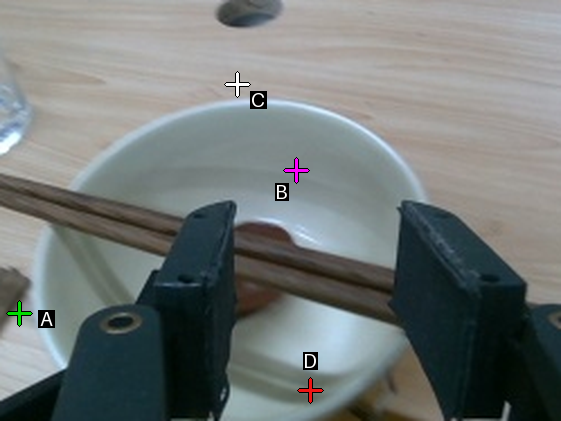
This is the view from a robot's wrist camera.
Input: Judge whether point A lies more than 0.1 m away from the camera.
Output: yes
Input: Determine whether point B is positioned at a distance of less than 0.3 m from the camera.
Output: yes
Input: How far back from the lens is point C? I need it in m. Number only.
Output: 0.306
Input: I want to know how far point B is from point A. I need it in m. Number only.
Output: 0.140
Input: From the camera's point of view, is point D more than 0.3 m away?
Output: no
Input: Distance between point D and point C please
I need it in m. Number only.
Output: 0.196
